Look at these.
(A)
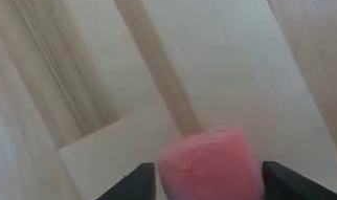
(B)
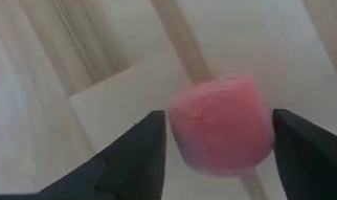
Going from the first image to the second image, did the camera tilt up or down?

down

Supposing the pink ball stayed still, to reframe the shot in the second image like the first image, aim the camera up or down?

up

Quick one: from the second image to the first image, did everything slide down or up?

down

